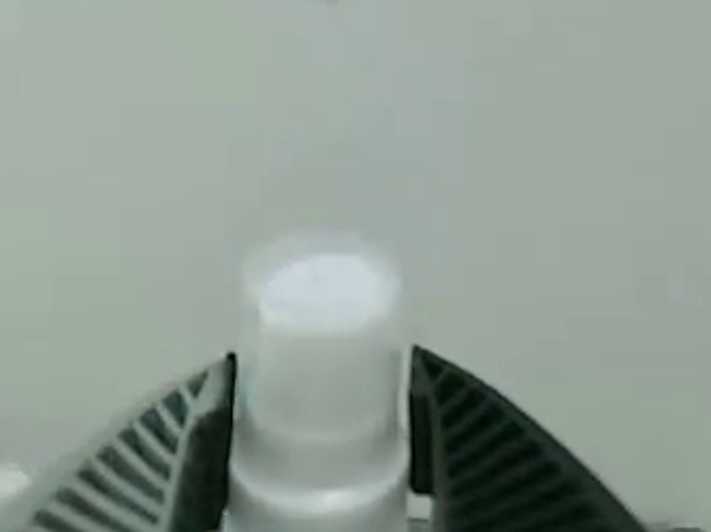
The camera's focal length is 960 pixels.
Along the camera's viewing axis, the point at 470,306 is 69.1 cm out.
The camera's distance to the point at 54,402 comes out to 57.9 cm.
Relative to the camera, the point at 323,65 sits at a depth of 57.1 cm.
From the viewpoint of this photo, the point at 699,107 is 71.3 cm away.
In camera coordinates, the point at 332,199 has a depth of 60.9 cm.
The point at 291,131 is at a depth of 57.8 cm.
Taking depth into account, the point at 699,107 and the point at 470,306 are 22.8 cm apart.
The estimated depth of the point at 690,174 from the camera is 73.5 cm.
